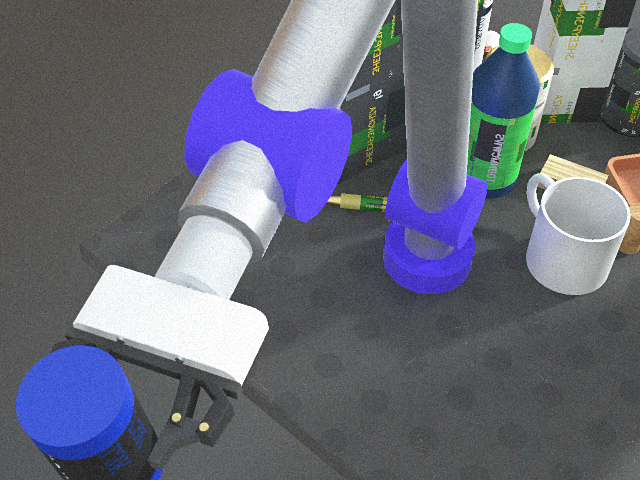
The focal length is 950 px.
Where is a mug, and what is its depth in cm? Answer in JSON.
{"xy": [579, 218], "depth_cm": 98.7}
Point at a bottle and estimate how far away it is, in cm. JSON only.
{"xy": [502, 111], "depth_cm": 94.2}
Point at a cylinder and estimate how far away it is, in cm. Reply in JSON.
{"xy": [632, 232], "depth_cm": 96.6}
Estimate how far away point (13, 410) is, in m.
1.562
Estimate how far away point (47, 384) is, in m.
0.419
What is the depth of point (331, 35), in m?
0.529
